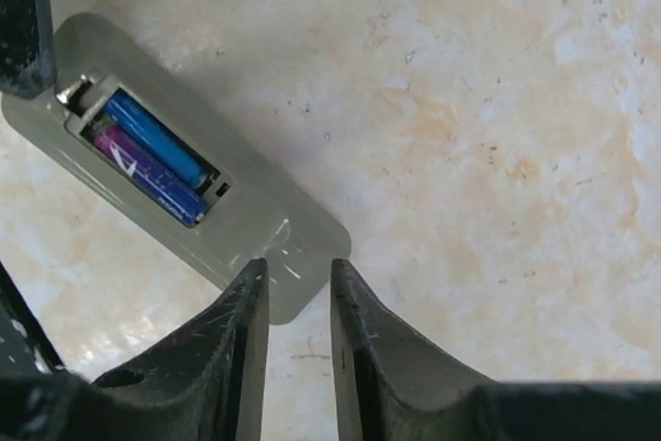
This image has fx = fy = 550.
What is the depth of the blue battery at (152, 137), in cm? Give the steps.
Real span ≈ 4.2 cm
Opposite edges: (111, 98), (202, 184)
Span in the image = √((202 − 111)² + (184 − 98)²) = 125 px
Distance from the camera = focal length × real span ÷ span in the image = 550 × 4.2 ÷ 125 = 18.5 cm
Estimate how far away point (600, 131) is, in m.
0.244
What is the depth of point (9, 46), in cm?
14.5
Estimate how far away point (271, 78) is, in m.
0.213
